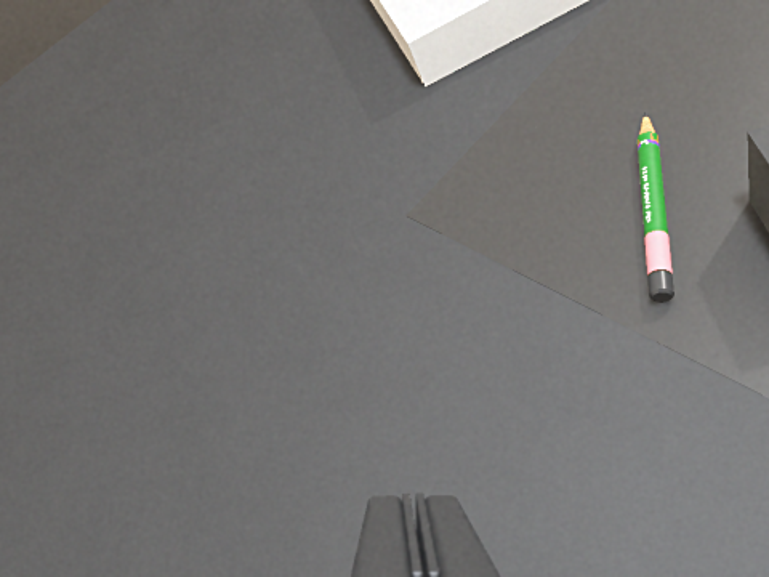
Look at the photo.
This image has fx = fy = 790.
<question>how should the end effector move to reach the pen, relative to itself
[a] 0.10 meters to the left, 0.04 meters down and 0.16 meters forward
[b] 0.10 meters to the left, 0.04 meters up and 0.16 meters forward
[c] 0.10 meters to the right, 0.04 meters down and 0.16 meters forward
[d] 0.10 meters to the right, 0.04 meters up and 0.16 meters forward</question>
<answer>d</answer>
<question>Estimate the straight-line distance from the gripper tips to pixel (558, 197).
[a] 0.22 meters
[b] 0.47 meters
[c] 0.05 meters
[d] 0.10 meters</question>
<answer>a</answer>
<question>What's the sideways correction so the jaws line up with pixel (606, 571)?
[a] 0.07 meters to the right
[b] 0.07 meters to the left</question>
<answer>a</answer>
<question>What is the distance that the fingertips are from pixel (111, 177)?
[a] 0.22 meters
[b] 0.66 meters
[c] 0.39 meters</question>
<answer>c</answer>
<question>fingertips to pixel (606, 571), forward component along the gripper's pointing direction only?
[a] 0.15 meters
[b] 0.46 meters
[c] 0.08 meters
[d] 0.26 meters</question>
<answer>c</answer>
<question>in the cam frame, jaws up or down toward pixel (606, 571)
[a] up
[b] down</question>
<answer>b</answer>
